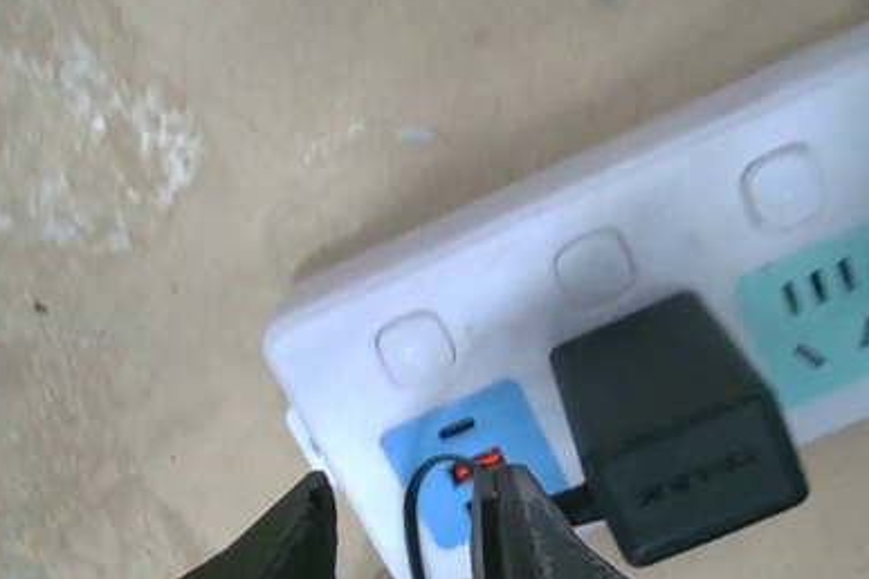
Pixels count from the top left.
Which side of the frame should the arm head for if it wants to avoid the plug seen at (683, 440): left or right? left
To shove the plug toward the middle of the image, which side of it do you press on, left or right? right
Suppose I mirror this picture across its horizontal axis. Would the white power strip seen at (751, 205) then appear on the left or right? right
